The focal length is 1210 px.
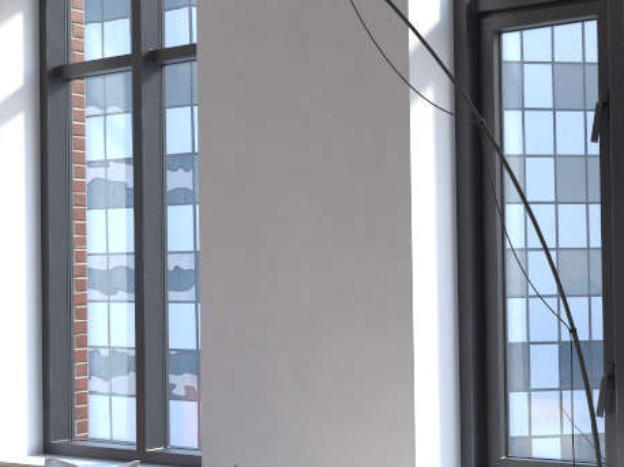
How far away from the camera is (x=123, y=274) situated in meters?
5.80

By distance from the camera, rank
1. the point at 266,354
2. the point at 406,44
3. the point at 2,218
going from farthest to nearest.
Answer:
1. the point at 2,218
2. the point at 266,354
3. the point at 406,44

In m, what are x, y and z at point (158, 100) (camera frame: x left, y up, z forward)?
(0.72, 0.62, 5.68)

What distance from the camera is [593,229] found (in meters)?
4.45

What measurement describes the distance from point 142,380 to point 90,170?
110cm

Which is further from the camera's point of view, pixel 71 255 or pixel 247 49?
pixel 71 255

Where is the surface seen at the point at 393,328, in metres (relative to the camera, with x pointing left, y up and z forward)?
(-0.29, -0.35, 4.38)

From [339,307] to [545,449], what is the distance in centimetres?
95

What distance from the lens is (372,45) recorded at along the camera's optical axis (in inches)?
176

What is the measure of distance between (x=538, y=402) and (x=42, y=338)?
2575 mm

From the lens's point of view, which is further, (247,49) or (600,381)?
(247,49)

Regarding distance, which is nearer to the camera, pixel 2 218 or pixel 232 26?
pixel 232 26

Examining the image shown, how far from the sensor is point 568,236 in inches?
177

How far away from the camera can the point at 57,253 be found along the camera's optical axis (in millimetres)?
5959

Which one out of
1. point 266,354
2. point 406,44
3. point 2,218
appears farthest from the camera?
point 2,218

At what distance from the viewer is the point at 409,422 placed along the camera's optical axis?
170 inches

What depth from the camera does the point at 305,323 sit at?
4.60 meters

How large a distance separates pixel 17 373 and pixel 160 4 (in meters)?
1.88

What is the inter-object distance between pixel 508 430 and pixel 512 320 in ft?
1.39

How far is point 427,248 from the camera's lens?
14.6 feet

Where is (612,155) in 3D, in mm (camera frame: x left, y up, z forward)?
(-1065, 275, 4283)

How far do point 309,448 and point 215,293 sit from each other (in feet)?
2.45

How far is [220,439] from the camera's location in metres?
4.83
